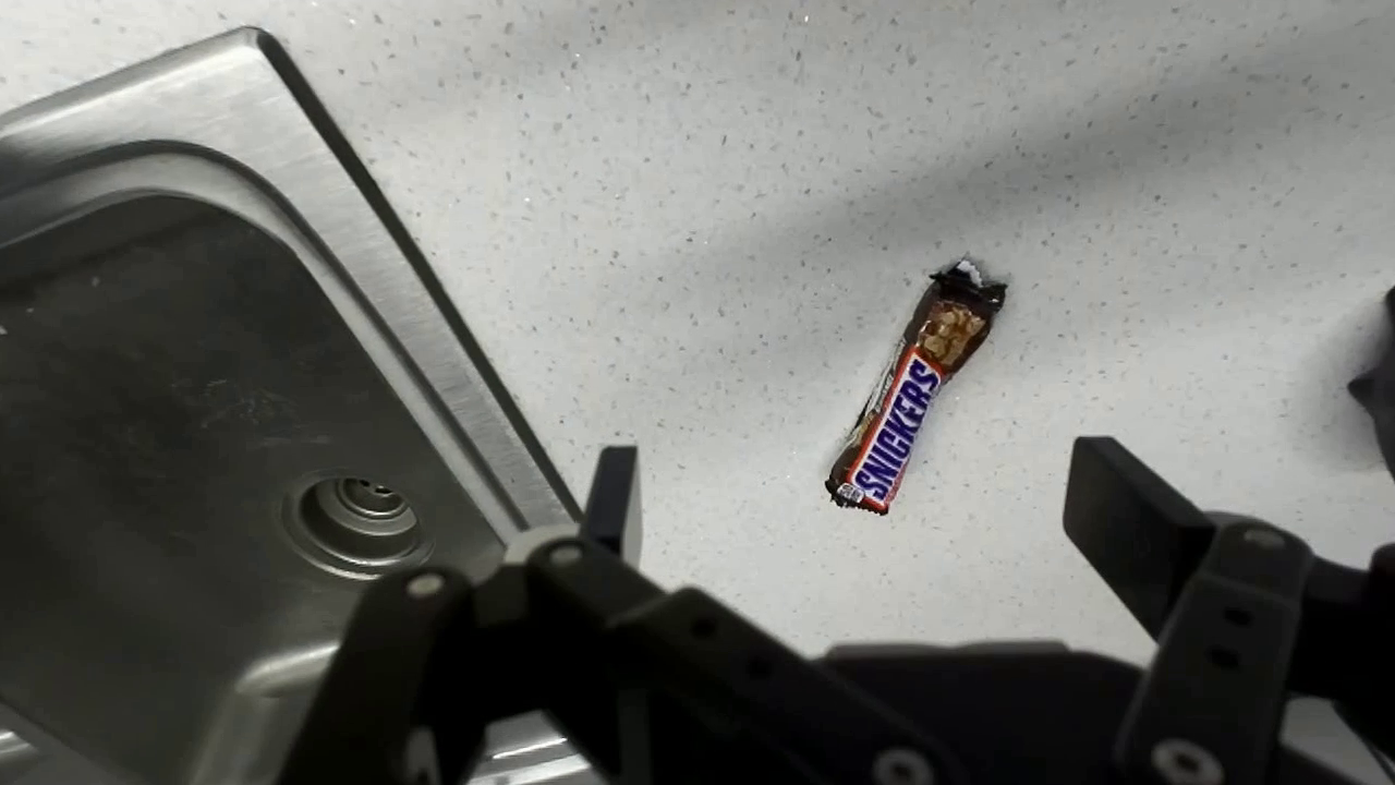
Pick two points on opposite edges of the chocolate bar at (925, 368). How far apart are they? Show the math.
Actual span ≈ 12.3 cm
Endpoints: (854, 506), (978, 270)
Span in the image = √((978 - 854)² + (506 - 270)²) = 267 px
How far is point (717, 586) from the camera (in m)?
0.452
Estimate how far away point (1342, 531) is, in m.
0.444
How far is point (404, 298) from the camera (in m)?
0.336
